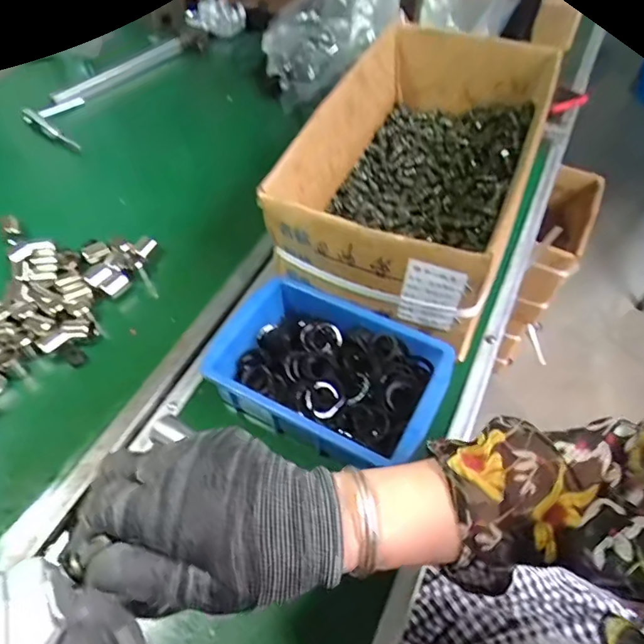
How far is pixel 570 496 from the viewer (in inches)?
11.12

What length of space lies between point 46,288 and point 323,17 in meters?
0.602

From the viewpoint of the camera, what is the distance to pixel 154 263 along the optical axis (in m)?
0.605

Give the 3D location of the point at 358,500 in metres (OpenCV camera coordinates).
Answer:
(0.020, 0.097, 0.268)

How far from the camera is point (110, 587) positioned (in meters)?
0.226

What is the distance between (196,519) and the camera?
23.2cm

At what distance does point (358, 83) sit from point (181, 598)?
57.1cm

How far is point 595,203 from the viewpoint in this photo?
105.5 cm

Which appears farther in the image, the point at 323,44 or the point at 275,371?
the point at 323,44

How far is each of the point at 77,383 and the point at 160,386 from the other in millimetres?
97

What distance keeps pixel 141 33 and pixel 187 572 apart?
107.2cm

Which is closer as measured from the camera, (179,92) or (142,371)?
(142,371)

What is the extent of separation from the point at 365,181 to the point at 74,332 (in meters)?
0.411

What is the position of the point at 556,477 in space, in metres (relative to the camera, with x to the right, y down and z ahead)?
(0.138, 0.092, 0.291)

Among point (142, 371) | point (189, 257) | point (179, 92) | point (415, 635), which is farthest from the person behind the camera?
point (179, 92)

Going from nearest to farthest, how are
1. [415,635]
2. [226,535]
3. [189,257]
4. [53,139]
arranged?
[226,535], [415,635], [189,257], [53,139]

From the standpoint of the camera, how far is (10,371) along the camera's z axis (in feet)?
1.668

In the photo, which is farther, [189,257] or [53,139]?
[53,139]

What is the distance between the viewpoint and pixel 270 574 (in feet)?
0.791

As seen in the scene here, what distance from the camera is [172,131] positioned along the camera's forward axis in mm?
790

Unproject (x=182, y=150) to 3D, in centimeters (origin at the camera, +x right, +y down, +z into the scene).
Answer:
(-21.4, -26.3, 75.9)

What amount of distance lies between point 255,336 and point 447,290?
0.668ft

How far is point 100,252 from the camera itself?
0.591 meters
